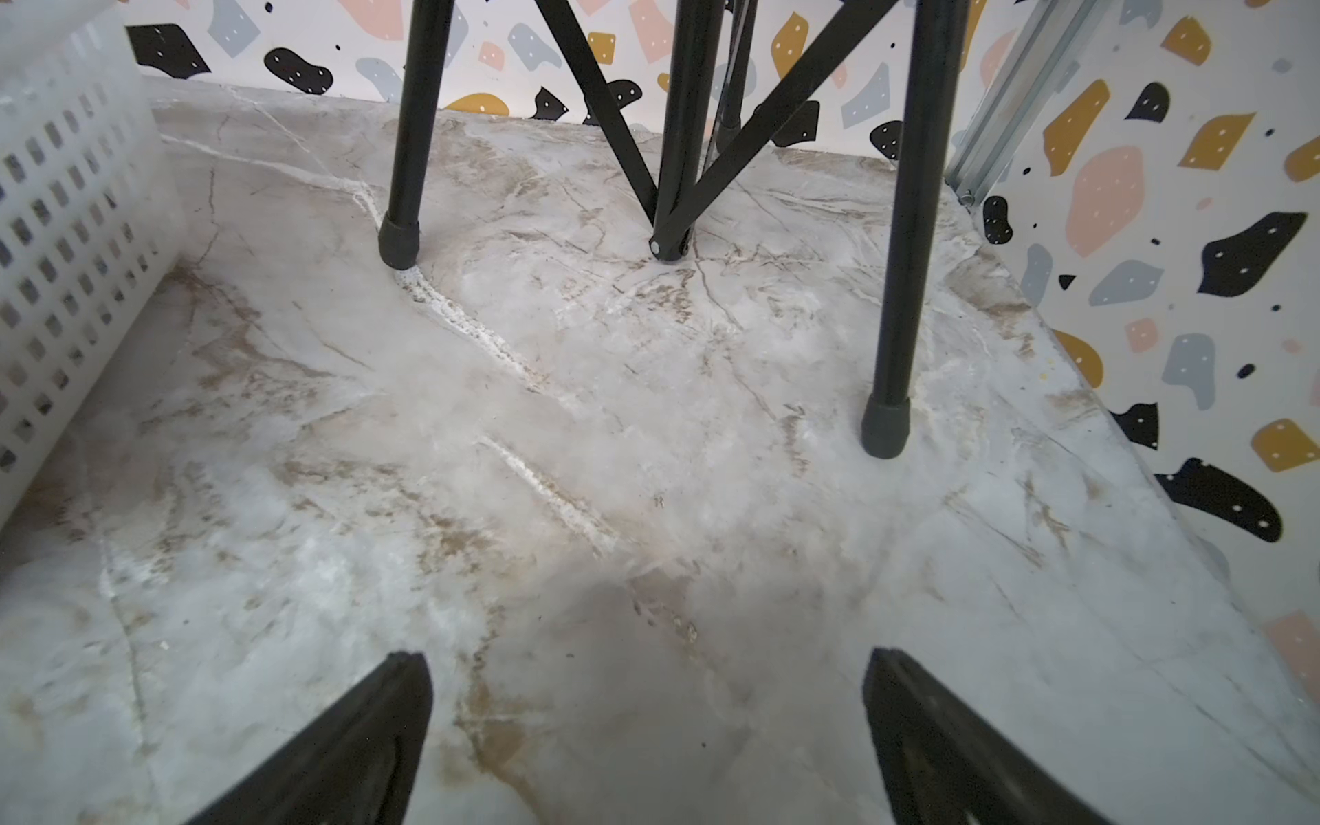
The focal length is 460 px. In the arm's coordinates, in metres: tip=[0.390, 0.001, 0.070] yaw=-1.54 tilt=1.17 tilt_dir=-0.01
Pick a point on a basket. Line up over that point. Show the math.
Basket: at (107, 221)
Going straight down, the gripper lands at: (635, 724)
Offset right in the image ≈ -0.210 m
Offset up in the image ≈ 0.142 m
Image right, in the arm's axes = (cos(yaw), sin(yaw)) = (cos(-1.54), sin(-1.54)) = (0.031, -1.000)
Image up, in the arm's axes = (-sin(yaw), cos(yaw)) = (1.000, 0.031)
Move = offset right × image right + offset up × image up = -0.210 × (0.031, -1.000) + 0.142 × (1.000, 0.031) = (0.135, 0.214) m
New position = tip + move = (0.390, 0.001) + (0.135, 0.214) = (0.525, 0.215) m
Length of the move = √(0.135² + 0.214²) = 0.253 m
Lined up already (within 0.02 m)? 0.253 ≥ 0.02, so no
